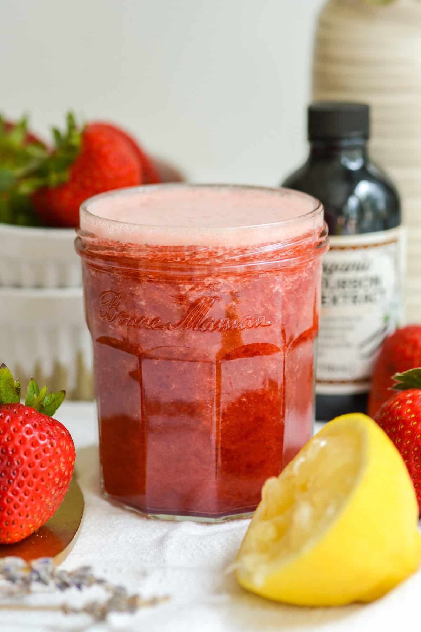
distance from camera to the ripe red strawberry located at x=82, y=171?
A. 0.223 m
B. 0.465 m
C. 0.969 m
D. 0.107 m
B
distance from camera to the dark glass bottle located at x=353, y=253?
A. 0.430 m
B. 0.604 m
A
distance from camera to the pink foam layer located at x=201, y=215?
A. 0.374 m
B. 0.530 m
A
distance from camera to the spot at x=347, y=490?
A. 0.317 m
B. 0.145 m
A
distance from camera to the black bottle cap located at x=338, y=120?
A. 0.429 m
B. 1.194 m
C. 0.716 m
A
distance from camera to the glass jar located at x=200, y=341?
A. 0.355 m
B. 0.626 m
A
